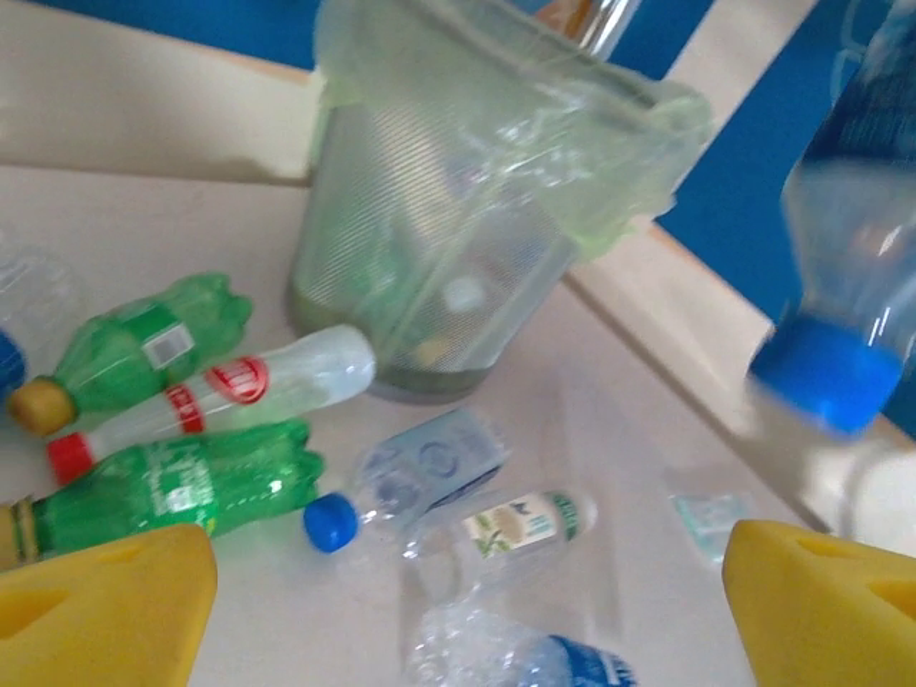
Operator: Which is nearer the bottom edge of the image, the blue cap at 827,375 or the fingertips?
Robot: the fingertips
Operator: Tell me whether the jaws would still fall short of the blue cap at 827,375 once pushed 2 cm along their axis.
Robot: yes
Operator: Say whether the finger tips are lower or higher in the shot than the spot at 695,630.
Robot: higher
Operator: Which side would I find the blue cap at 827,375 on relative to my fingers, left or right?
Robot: right
